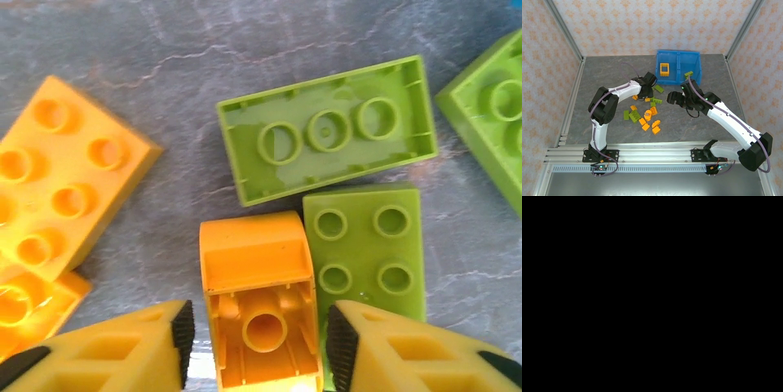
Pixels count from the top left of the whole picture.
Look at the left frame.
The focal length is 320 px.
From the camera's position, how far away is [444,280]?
121 millimetres

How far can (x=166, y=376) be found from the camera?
7.2 cm

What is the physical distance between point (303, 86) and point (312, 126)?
0.039 ft

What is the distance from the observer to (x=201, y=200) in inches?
4.29

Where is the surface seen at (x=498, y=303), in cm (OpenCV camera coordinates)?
(9.5, 4.2, 12.4)

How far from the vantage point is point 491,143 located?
0.103 metres

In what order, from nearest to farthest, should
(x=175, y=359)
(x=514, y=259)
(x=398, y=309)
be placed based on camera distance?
(x=175, y=359) → (x=398, y=309) → (x=514, y=259)

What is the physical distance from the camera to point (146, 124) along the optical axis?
10.5cm

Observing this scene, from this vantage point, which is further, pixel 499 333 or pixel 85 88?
pixel 499 333

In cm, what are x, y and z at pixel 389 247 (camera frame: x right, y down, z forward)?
(4.0, 1.5, 9.7)

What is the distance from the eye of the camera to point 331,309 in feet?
0.299

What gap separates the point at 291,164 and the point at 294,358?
58 millimetres

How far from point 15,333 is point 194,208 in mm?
66

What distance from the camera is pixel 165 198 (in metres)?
0.108

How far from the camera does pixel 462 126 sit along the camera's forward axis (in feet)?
0.347

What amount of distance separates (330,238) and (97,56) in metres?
0.092

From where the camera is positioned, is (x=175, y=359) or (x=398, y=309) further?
(x=398, y=309)
